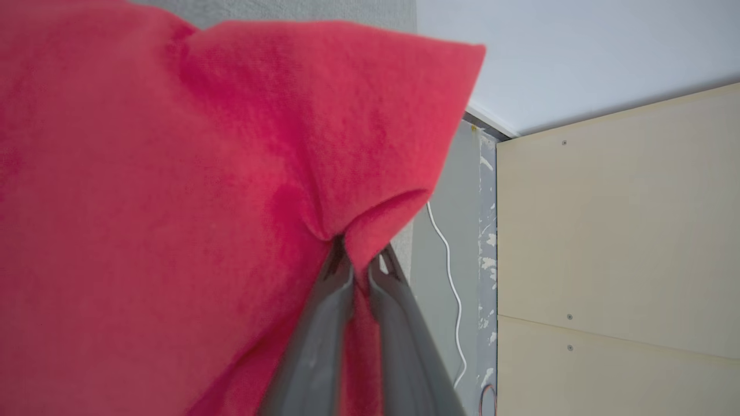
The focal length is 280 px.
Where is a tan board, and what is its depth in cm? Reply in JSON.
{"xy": [617, 207], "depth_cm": 71.2}
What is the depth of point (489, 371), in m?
0.951
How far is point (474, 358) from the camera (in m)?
0.896
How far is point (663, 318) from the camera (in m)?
0.622
